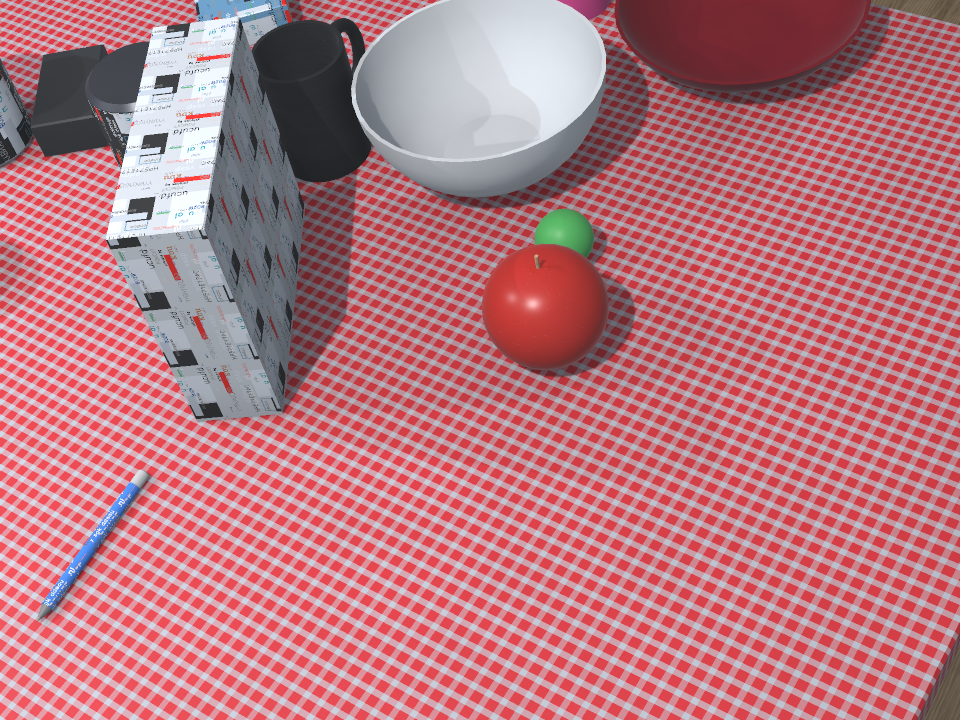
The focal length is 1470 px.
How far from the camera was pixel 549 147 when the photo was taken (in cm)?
97.4

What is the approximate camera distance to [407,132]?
42.44 inches

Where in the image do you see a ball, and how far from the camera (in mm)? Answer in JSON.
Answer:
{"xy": [566, 231], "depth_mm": 965}

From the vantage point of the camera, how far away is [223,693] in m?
0.831

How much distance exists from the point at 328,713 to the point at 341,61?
0.457 meters

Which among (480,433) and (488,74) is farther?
(488,74)

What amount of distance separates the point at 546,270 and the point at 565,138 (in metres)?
0.125

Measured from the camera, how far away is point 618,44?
1.132 meters

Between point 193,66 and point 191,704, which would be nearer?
point 191,704

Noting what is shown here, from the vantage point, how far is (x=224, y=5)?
1.192 metres

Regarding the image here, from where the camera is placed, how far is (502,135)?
108.2 centimetres

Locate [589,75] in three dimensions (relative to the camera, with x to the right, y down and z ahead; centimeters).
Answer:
(7.8, -20.3, 104.9)

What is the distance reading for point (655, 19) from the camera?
1.124 m

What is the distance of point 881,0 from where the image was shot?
2497 mm

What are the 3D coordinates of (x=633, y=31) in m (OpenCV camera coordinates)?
(0.115, -0.246, 1.102)

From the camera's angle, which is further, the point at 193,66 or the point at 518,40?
the point at 518,40

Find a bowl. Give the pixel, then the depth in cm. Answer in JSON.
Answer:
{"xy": [481, 93], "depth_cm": 110.4}

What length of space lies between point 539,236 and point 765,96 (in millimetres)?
223

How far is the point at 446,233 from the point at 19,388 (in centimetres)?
31.1
